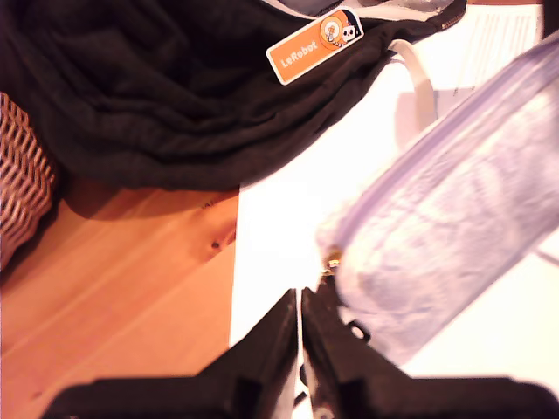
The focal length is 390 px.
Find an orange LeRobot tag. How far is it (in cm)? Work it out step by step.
Position in the image: (314, 44)
Edge pixels: (273, 69), (357, 17)
Size in the image = √((357 - 273)² + (69 - 17)²) = 99 px
Real size ≈ 10.0 cm
Distance from the camera = focal length × real size / size in the image = 390 × 10.0 / 99 = 39.4 cm
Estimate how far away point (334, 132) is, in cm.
33.1
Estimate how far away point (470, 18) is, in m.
0.38
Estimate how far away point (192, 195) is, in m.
0.32
